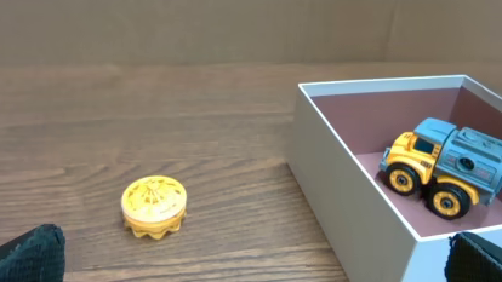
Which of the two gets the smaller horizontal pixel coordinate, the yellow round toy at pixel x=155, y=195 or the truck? The yellow round toy.
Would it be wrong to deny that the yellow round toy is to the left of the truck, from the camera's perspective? Yes.
